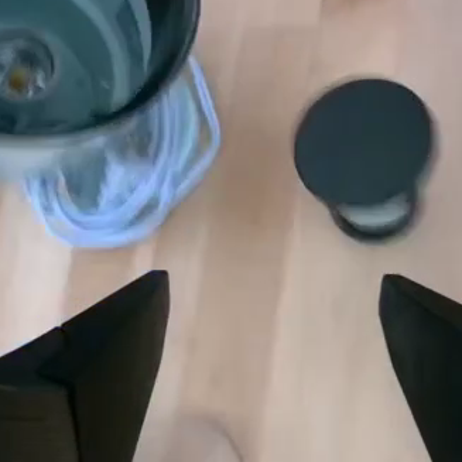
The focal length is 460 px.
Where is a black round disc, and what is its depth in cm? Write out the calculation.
Location: (365, 129)
Endpoints: (295, 142), (431, 142)
Span in the image = 431 - 295 = 136 px
Actual span ~ 4.3 cm
Distance = focal length * actual span / span in the image = 460 * 4.3 / 136 = 14.5 cm
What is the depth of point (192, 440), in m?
0.248
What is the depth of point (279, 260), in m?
0.252
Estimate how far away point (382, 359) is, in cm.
22.6
